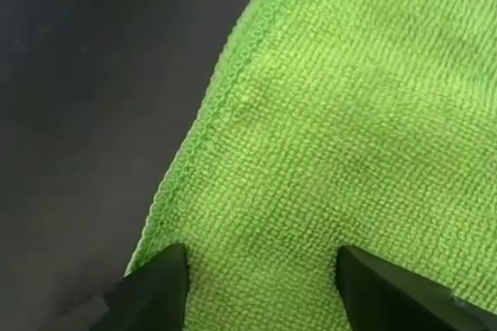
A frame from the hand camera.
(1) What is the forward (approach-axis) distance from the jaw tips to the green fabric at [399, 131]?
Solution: 1.9 cm.
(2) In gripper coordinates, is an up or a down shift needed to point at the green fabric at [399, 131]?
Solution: Up.
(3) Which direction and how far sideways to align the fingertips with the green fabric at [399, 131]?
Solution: 4.1 cm right.
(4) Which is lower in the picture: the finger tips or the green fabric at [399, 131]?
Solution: The finger tips.
